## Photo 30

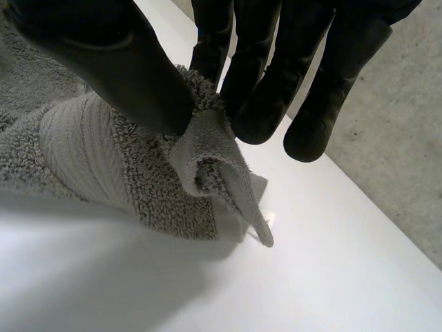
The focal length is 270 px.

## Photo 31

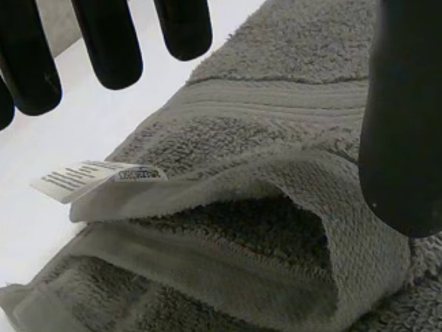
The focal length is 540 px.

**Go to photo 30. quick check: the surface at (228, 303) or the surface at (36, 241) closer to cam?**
the surface at (36, 241)

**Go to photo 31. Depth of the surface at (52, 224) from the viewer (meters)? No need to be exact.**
about 0.33 m

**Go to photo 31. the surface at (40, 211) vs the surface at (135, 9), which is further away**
the surface at (135, 9)

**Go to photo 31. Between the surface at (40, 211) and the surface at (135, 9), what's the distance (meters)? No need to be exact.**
about 0.40 m

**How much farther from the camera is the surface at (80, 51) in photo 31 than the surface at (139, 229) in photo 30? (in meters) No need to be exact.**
0.42 m

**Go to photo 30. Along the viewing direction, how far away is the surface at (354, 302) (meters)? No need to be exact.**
about 0.30 m

